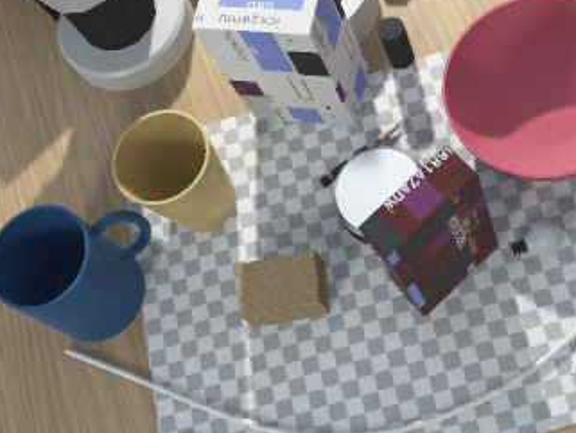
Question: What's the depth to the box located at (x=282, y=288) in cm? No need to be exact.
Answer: 87

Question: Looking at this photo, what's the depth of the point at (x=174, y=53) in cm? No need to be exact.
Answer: 101

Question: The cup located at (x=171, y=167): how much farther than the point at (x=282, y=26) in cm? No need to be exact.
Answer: 14

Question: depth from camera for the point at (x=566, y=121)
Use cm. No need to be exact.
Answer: 89

